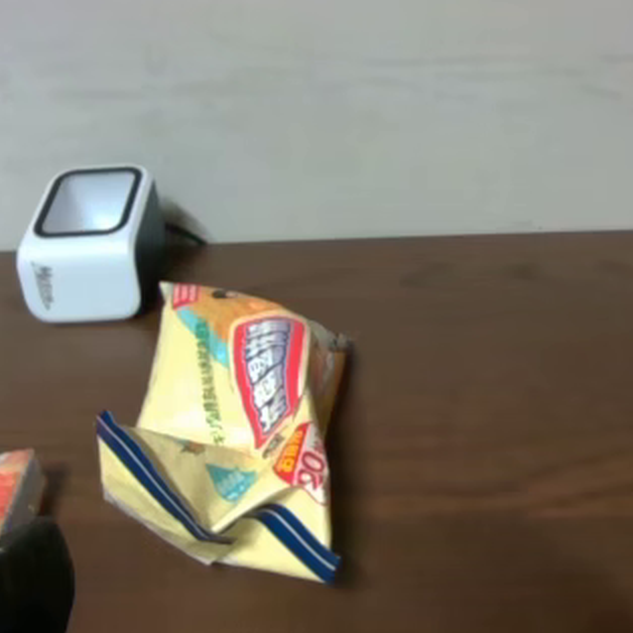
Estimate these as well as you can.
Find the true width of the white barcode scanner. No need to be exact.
Around 4 in, I'd say.
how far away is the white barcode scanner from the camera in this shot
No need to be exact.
19 in or so.
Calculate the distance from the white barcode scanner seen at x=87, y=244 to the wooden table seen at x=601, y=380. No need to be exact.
It comes to 15 in.
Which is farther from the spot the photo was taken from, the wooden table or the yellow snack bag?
The wooden table.
